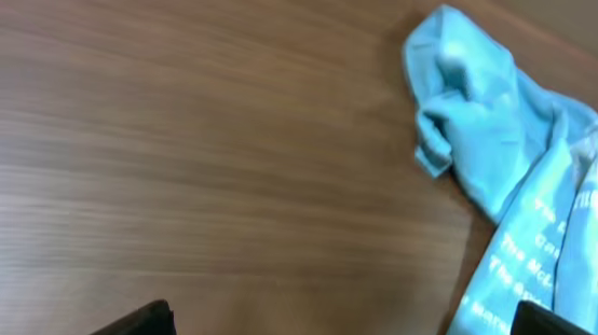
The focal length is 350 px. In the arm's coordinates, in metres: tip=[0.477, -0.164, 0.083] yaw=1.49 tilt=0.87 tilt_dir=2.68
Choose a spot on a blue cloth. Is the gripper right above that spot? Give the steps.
Blue cloth: at (588, 209)
Spot straight below the gripper: (268, 315)
Offset right in the picture ~ 0.218 m
Offset up in the picture ~ 0.074 m
Picture right, in the arm's axes = (cos(yaw), sin(yaw)) = (cos(1.49), sin(1.49)) = (0.081, 0.997)
Picture up, in the arm's axes = (-sin(yaw), cos(yaw)) = (-0.997, 0.081)
Move = offset right * picture right + offset up * picture up = 0.218 * (0.081, 0.997) + 0.074 * (-0.997, 0.081) = (-0.056, 0.223) m
Goal = tip + move = (0.477, -0.164) + (-0.056, 0.223) = (0.421, 0.059) m
Distance to move = sqrt((-0.056)**2 + 0.223**2) = 0.230 m
Lined up (within 0.02 m)? 0.230 >= 0.02, so no
